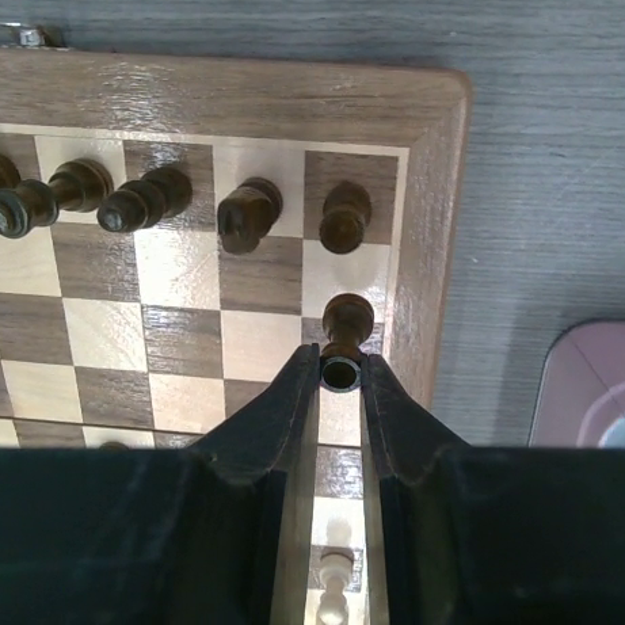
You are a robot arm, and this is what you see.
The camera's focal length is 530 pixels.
Prompt: To keep a napkin apart from the board square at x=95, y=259, which side of the photo, right or left, should it be placed on?
Response: Right.

Prompt: After a quarter turn to the right, which edge would the board square be closer to, the top or bottom?
Response: Top.

